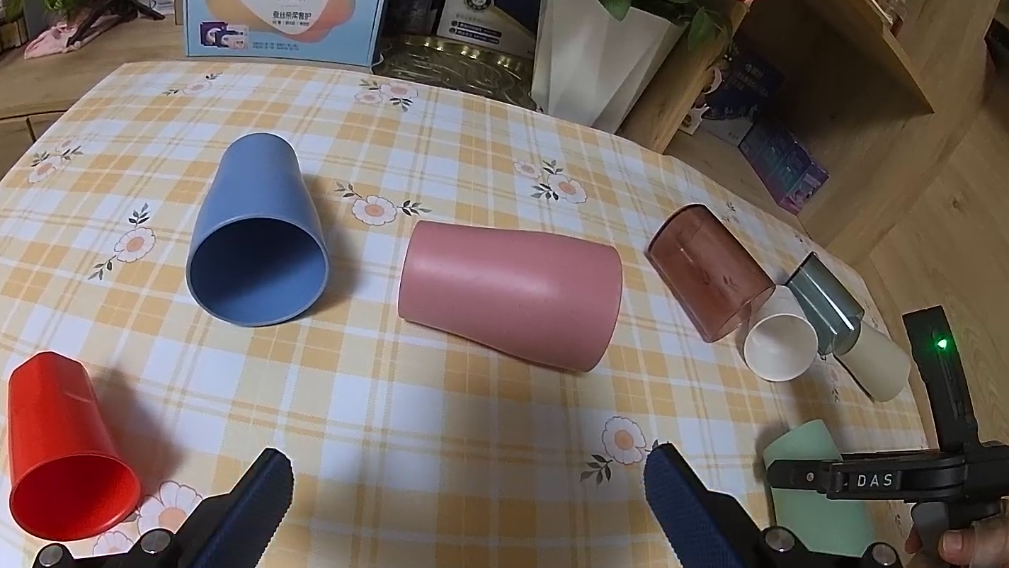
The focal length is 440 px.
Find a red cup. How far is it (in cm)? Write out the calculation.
Location: (533, 296)
Edge pixels: (403, 270), (618, 313)
Apparent size = sqrt((618 - 403)^2 + (313 - 270)^2) = 219 px
Real size: about 10.3 cm
Distance = focal length * real size / apparent size = 440 * 10.3 / 219 = 20.7 cm
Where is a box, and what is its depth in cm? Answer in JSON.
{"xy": [789, 171], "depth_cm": 58.1}
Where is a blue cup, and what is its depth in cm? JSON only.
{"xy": [258, 251], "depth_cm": 22.8}
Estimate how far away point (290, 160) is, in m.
0.221
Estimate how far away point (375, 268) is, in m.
0.255
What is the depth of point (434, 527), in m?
0.181
